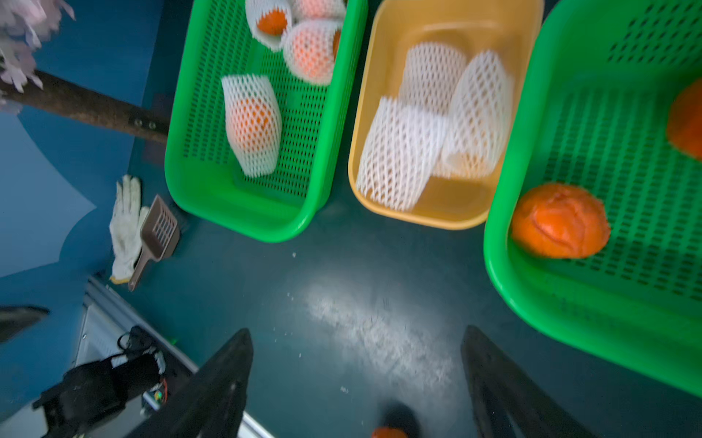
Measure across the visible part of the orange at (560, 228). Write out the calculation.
Physical size ≈ 6.2 cm
Edge pixels: (560, 183), (560, 258)
Size in pixels = 258 - 183 = 75 px
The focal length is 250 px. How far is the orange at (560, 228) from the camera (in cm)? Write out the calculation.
Depth = focal length * physical size / size in pixels = 250 * 6.2 / 75 = 20.7 cm
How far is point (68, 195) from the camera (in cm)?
54.1
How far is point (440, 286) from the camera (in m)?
0.305
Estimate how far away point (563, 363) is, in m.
0.257
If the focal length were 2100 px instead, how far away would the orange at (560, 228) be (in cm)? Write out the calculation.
Depth = focal length * physical size / size in pixels = 2100 * 6.2 / 75 = 173.6 cm
